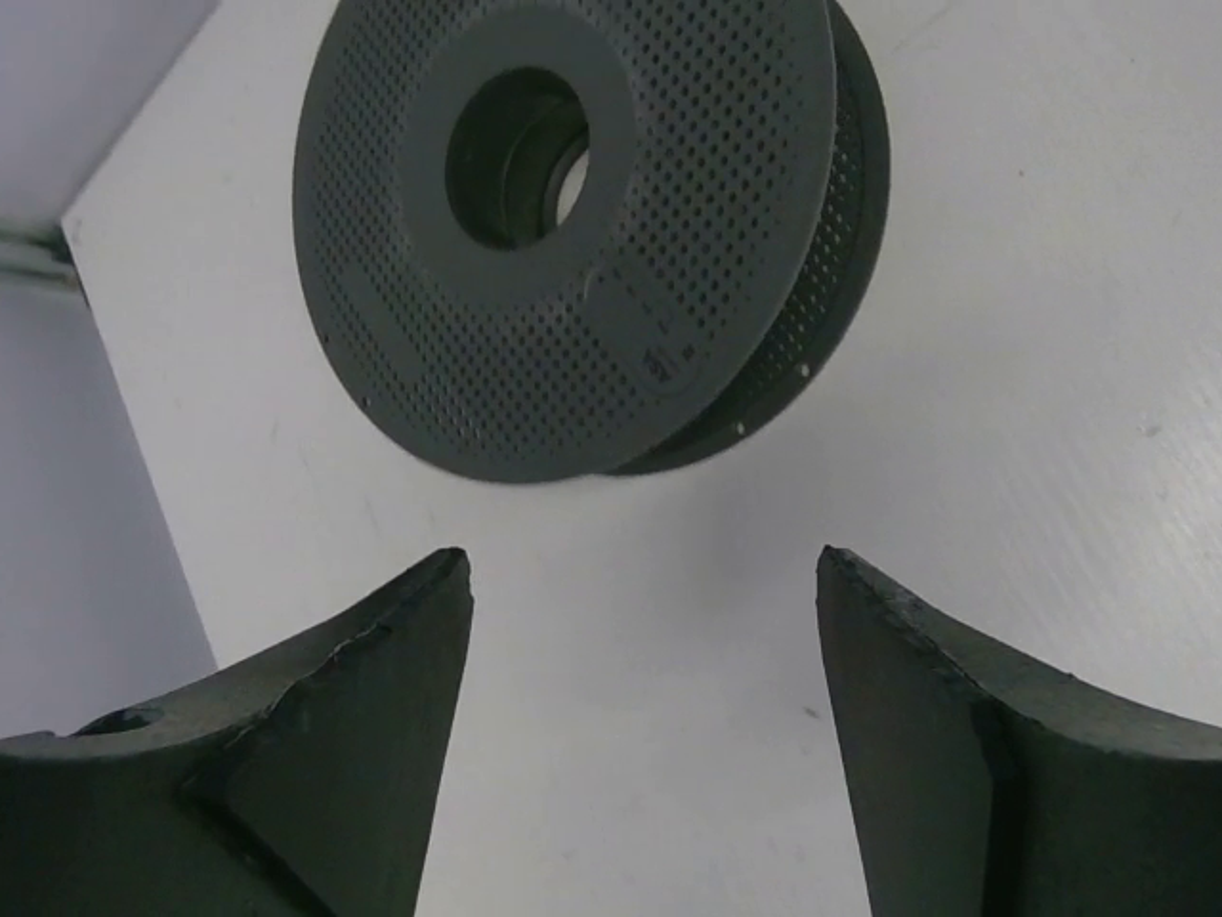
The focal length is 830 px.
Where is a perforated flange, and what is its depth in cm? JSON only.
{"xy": [537, 339], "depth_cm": 24.7}
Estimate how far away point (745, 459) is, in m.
0.29
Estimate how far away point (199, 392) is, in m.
0.44
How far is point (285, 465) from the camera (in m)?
0.41
